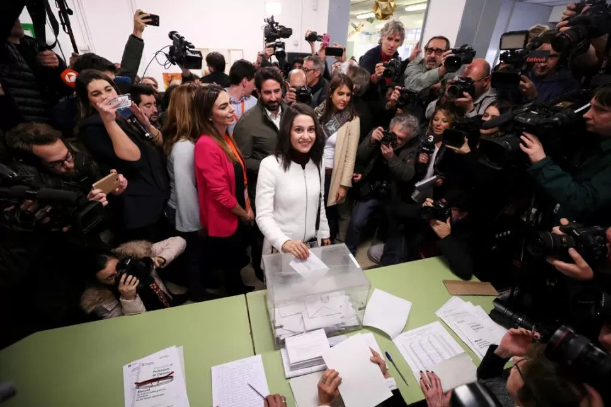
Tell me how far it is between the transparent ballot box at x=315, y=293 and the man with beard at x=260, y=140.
3.5 ft
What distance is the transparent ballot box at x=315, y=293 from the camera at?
4.3 ft
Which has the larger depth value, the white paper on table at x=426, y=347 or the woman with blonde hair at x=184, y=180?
the woman with blonde hair
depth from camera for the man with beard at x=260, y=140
6.7 ft
